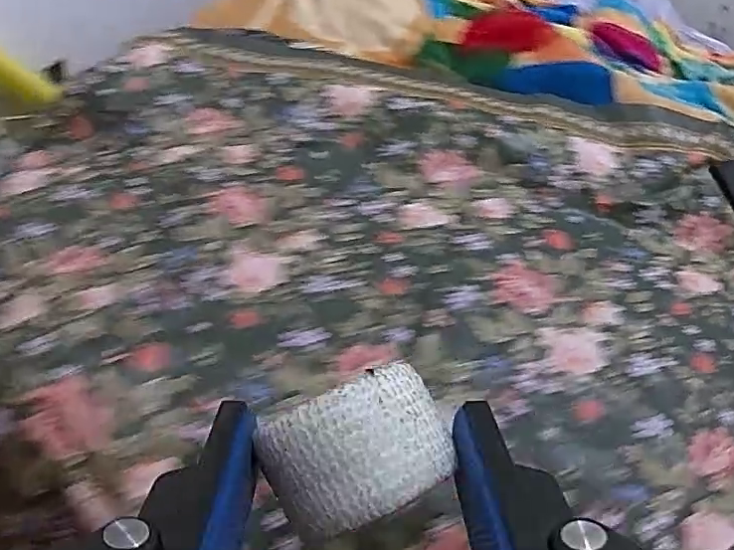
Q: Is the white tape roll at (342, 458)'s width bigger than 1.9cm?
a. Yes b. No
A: a. Yes
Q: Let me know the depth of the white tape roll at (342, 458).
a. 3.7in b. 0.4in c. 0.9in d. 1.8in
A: a. 3.7in
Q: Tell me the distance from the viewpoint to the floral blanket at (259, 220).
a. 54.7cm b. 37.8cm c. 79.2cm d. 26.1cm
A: a. 54.7cm
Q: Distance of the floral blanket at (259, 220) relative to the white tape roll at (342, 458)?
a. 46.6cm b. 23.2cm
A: a. 46.6cm
